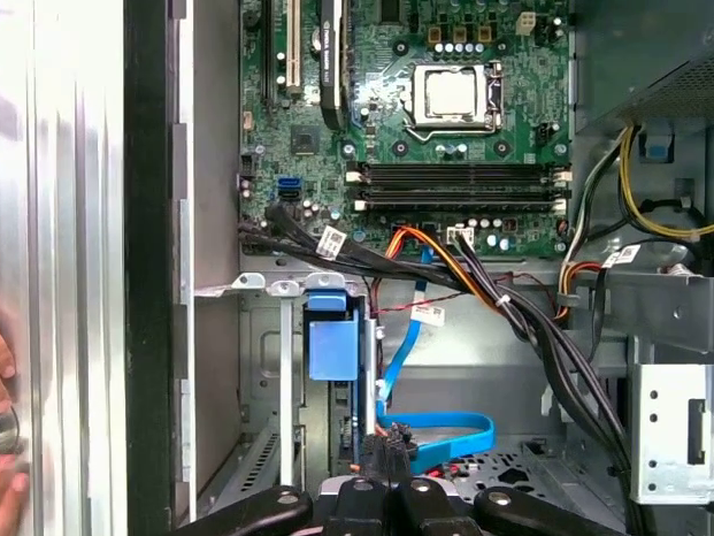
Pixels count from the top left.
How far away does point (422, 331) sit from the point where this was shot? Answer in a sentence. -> From the lens, point (422, 331) is about 35.9 centimeters away.
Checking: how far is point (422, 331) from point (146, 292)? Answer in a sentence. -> The direct distance between point (422, 331) and point (146, 292) works out to 22.5 centimeters.
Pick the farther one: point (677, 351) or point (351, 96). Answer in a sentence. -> Of the two, point (677, 351) and point (351, 96), the farther is point (351, 96).
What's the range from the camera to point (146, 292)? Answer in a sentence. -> Seen from the camera, point (146, 292) lies at a depth of 18.5 centimeters.
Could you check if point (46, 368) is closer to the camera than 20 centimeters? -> No.
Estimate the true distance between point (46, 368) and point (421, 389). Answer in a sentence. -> The straight-line distance between point (46, 368) and point (421, 389) is 30.5 centimeters.
